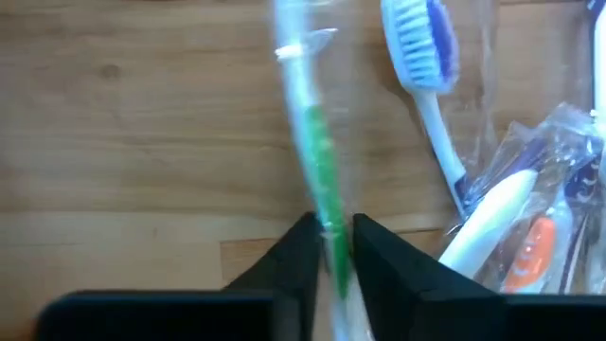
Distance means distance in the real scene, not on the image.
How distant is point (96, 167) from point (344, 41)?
87 mm

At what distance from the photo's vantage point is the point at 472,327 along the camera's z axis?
0.129 feet

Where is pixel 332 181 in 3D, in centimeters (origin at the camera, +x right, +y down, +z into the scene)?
(0.9, 0.3, 9.9)

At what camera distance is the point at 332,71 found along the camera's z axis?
9.3 centimetres

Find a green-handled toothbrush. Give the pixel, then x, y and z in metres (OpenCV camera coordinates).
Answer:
(317, 162), at (0.004, -0.003, 0.097)

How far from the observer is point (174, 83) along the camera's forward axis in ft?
0.307

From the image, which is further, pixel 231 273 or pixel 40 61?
pixel 231 273

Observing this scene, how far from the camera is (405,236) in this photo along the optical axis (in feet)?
0.356

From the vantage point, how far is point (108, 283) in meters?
0.108

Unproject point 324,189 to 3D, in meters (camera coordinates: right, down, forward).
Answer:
(0.006, 0.005, 0.099)

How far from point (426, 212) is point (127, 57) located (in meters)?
0.108

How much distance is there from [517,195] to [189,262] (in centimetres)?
11.3

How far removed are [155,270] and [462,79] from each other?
125mm

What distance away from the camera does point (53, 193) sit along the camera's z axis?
0.098 metres

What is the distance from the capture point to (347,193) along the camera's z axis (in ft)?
0.339

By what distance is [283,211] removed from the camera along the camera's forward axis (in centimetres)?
10.9
